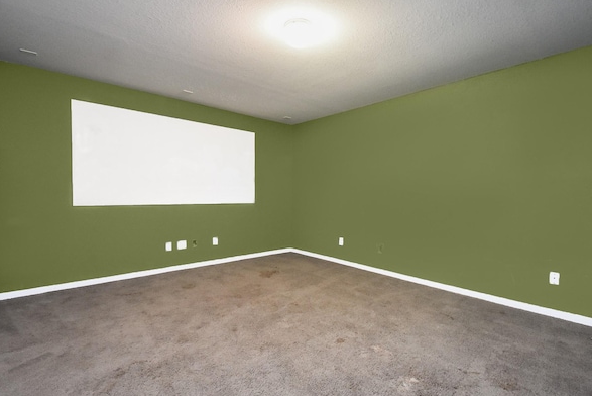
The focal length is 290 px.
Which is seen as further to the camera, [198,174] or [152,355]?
[198,174]

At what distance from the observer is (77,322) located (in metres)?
2.53

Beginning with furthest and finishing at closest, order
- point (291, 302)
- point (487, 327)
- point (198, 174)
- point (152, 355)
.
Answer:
point (198, 174)
point (291, 302)
point (487, 327)
point (152, 355)

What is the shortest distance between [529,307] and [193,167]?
4541 mm

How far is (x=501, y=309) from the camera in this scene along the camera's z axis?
9.28 feet

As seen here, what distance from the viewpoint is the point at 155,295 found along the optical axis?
10.6 feet

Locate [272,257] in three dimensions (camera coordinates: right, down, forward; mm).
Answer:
(-412, 1070, 5151)

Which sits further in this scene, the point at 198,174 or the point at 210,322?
the point at 198,174

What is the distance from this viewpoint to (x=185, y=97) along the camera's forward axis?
4.17 metres

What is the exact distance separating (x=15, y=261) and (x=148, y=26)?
2.88 meters

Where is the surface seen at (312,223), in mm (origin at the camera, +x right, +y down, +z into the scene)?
(308, 485, 5321)

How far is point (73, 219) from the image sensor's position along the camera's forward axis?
137 inches

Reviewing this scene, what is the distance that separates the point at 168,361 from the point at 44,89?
3.32m

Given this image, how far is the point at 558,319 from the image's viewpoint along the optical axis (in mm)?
2588

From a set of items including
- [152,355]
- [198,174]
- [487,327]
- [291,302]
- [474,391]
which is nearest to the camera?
[474,391]

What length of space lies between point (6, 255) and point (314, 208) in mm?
4077

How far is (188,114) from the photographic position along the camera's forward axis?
438 cm

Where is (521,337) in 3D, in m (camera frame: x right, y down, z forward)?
(1.83, 1.13, 2.26)

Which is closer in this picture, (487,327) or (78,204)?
(487,327)

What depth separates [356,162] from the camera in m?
4.56

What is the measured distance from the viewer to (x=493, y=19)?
217cm

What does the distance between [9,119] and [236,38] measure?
8.73 ft

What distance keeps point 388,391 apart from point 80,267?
3.69 metres
